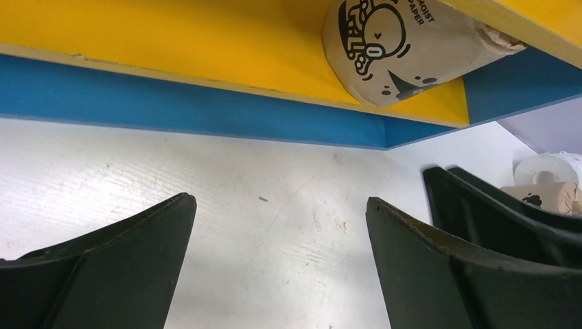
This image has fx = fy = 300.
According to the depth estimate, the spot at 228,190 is 34 cm from the camera.
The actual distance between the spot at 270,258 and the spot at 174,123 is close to 19 cm.
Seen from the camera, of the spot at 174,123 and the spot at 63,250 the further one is the spot at 174,123.
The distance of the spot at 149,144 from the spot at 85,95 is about 7 cm.
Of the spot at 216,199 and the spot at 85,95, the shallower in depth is the spot at 85,95.
